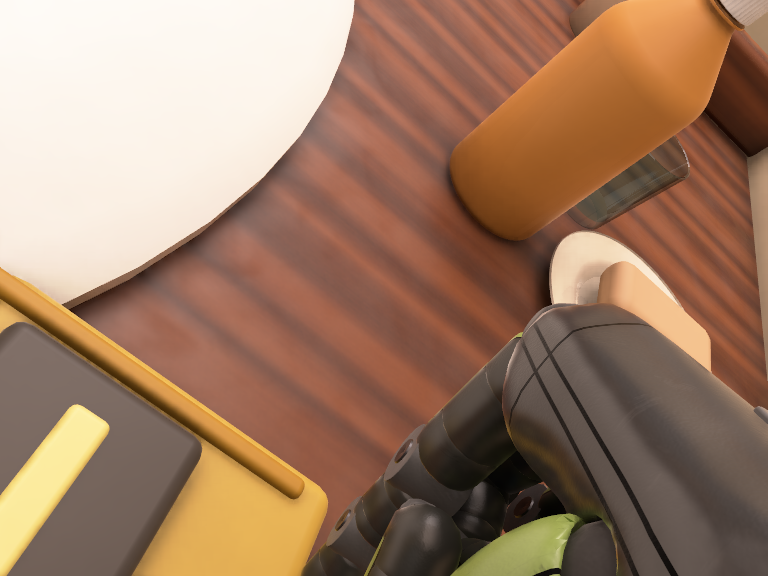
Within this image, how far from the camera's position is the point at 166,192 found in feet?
0.944

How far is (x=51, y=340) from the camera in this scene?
0.734 feet

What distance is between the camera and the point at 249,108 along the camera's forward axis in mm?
333

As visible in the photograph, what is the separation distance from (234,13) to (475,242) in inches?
7.49

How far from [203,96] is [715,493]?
0.909 ft

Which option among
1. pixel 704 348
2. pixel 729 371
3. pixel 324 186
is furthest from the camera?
pixel 729 371

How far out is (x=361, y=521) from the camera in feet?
0.555

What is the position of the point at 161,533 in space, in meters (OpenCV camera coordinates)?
(-0.069, 0.076, 0.227)

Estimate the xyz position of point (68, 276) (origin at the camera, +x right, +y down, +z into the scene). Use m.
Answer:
(-0.109, -0.004, 0.255)

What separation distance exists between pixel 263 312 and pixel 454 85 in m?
0.269

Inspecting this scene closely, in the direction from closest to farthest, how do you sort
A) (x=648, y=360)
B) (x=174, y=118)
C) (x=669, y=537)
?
(x=669, y=537)
(x=648, y=360)
(x=174, y=118)

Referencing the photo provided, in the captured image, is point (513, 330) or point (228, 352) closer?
point (228, 352)

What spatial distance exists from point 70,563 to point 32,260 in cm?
10.0

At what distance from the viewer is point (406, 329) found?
374mm

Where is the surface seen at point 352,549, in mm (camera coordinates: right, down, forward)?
(-7, 61, 170)

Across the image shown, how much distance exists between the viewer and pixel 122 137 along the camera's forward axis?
0.908 ft

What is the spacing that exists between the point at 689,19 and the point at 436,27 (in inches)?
8.76

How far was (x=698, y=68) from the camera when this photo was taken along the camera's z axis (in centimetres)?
36.6

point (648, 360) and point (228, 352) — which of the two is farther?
point (228, 352)

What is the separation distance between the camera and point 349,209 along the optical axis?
391 millimetres

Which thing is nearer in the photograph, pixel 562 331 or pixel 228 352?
pixel 562 331

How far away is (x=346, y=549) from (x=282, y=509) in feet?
0.296

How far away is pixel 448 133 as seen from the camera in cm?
48.5
